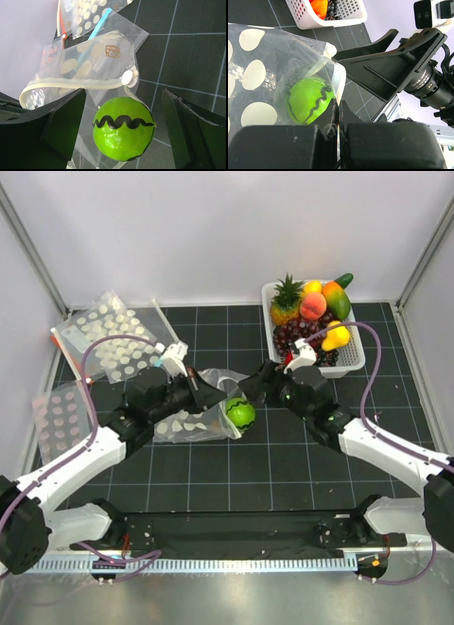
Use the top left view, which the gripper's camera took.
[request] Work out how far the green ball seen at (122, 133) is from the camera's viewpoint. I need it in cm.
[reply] Approximately 16.7 centimeters.
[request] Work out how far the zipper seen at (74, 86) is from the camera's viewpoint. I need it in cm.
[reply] Approximately 15.2 centimeters.
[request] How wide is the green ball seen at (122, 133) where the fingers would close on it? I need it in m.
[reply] About 0.077 meters.
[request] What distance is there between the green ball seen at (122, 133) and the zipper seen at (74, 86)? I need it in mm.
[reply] 72 millimeters or so.
